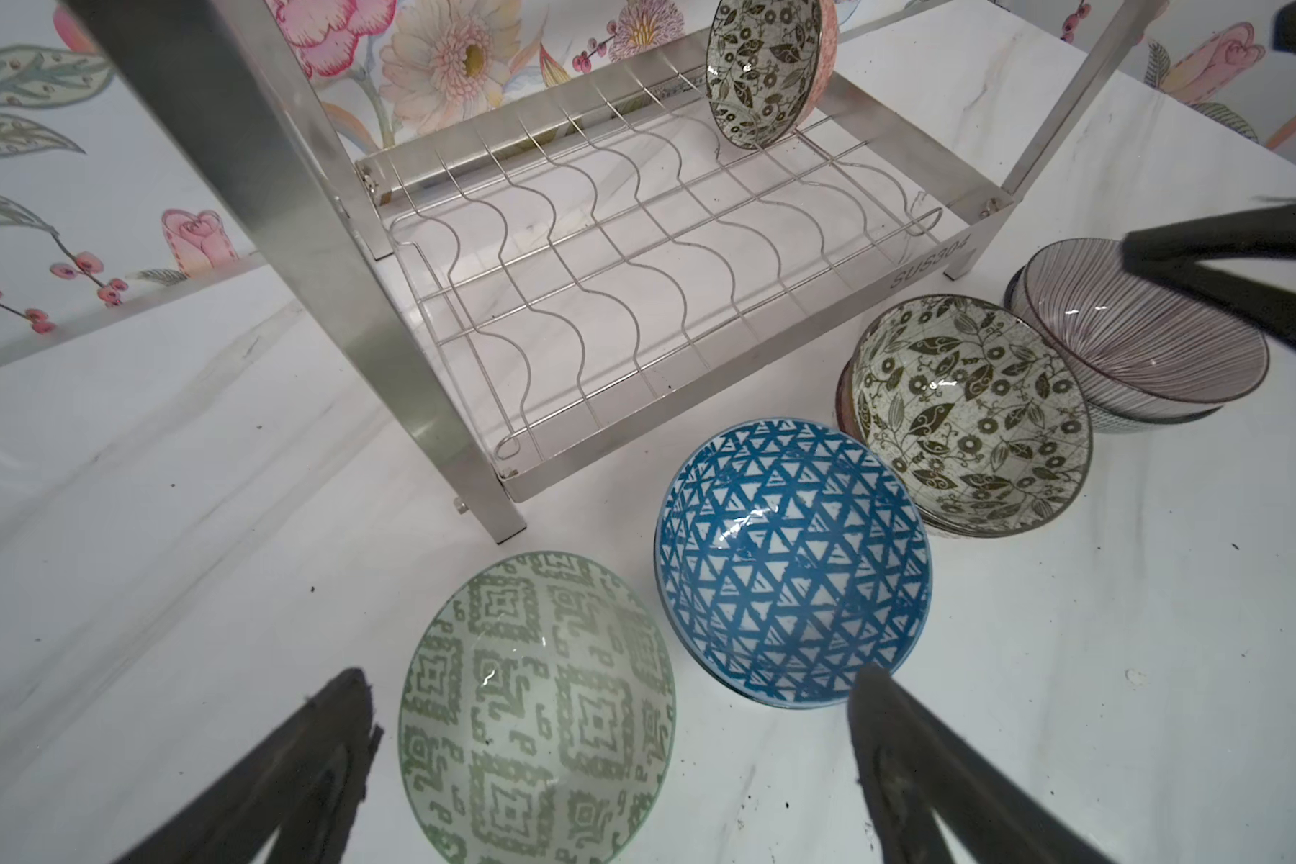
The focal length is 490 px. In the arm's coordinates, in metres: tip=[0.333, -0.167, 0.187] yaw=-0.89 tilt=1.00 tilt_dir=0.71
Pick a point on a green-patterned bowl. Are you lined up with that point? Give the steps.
Green-patterned bowl: pixel (539, 694)
Where the gripper would land if lowered vertically: (622, 714)
Gap right in the image: about -0.043 m
Gap up in the image: about 0.009 m
Image right, in the arm's axes = (cos(yaw), sin(yaw)) = (cos(-0.89), sin(-0.89)) = (0.629, -0.777)
Image up, in the arm's axes = (-sin(yaw), cos(yaw)) = (0.777, 0.629)
Move = gap right * image right + gap up * image up = -0.043 * (0.629, -0.777) + 0.009 * (0.777, 0.629) = (-0.020, 0.039) m
New position = tip + move = (0.333, -0.167) + (-0.020, 0.039) = (0.313, -0.128) m
Distance to move = sqrt((-0.020)^2 + 0.039^2) = 0.044 m
Lined up (within 0.02 m)? 0.044 >= 0.02, so no
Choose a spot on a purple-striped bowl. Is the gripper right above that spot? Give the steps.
Purple-striped bowl: pixel (1163, 358)
Where the gripper would land if lowered vertically: (622, 714)
Gap right in the image: about 0.325 m
Gap up in the image: about 0.166 m
Image right, in the arm's axes = (cos(yaw), sin(yaw)) = (cos(-0.89), sin(-0.89)) = (0.629, -0.777)
Image up, in the arm's axes = (-sin(yaw), cos(yaw)) = (0.777, 0.629)
Move = gap right * image right + gap up * image up = 0.325 * (0.629, -0.777) + 0.166 * (0.777, 0.629) = (0.333, -0.148) m
New position = tip + move = (0.333, -0.167) + (0.333, -0.148) = (0.666, -0.315) m
Distance to move = sqrt(0.333^2 + (-0.148)^2) = 0.364 m
Lined up (within 0.02 m)? 0.364 >= 0.02, so no
